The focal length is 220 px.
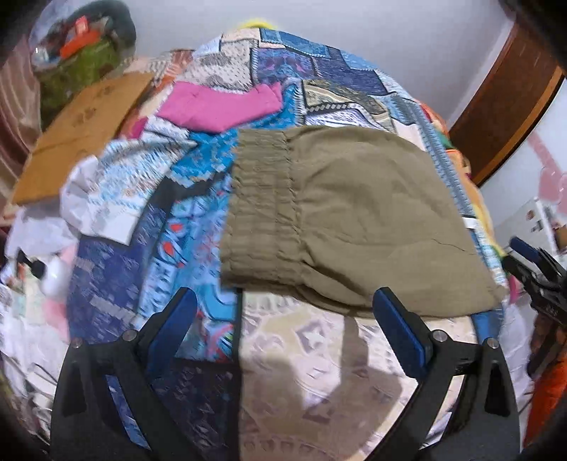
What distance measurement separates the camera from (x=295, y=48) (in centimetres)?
54.0

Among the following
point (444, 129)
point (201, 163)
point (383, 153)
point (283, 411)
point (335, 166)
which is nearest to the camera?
point (283, 411)

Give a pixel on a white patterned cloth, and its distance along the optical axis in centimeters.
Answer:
[117,192], 20.9 centimeters

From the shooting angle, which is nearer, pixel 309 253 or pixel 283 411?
pixel 283 411

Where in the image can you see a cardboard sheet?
[82, 131]

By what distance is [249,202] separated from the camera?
158 mm

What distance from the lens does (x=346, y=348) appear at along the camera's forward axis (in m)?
0.116

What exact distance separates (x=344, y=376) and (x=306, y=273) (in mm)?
70

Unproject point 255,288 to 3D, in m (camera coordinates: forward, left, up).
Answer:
(0.144, 0.020, -0.041)

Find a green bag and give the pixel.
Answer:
(82, 67)

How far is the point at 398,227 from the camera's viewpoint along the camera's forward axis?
16.0 cm

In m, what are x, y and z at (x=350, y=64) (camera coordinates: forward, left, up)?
(0.553, -0.221, 0.548)

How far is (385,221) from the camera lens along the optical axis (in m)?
0.162

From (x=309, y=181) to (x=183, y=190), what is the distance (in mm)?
178

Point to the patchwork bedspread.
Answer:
(184, 248)

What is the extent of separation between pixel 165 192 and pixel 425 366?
0.965 feet

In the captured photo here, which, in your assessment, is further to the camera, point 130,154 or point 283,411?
point 130,154

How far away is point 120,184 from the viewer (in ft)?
0.703

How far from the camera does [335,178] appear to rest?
0.188 m

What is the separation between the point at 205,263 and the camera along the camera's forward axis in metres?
0.169

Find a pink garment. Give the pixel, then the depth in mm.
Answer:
[220, 106], 364 mm

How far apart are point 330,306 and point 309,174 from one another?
0.364 ft
